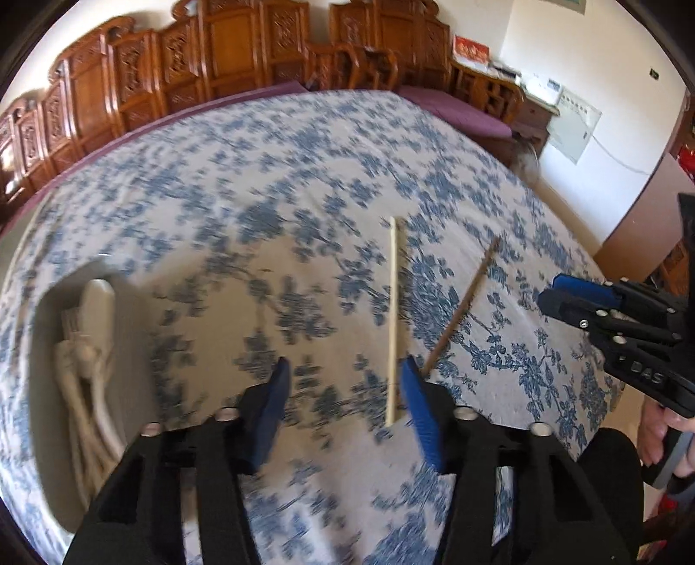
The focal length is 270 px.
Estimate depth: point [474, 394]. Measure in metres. 0.172 m
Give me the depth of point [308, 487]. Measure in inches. 5.2 in
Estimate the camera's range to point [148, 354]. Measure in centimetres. 16.4 cm
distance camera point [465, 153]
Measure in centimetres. 38.9 cm
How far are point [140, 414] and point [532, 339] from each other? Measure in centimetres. 31.1 cm
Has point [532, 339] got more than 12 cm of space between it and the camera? yes
